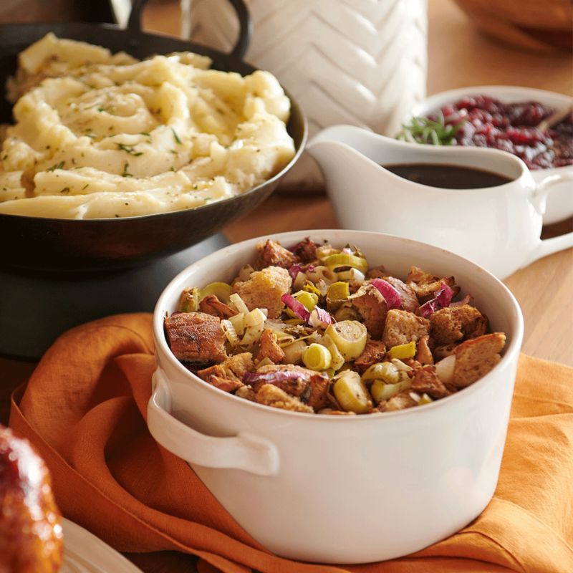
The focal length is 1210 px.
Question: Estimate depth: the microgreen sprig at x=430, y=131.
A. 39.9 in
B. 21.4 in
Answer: A

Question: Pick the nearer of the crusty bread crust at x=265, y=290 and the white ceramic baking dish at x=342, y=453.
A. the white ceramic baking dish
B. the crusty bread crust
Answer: A

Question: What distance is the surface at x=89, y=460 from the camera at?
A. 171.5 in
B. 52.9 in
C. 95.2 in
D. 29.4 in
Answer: D

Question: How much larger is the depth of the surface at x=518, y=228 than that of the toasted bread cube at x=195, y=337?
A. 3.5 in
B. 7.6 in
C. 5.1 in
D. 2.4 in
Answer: B

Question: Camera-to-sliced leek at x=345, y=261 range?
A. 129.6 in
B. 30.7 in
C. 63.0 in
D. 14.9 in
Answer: B

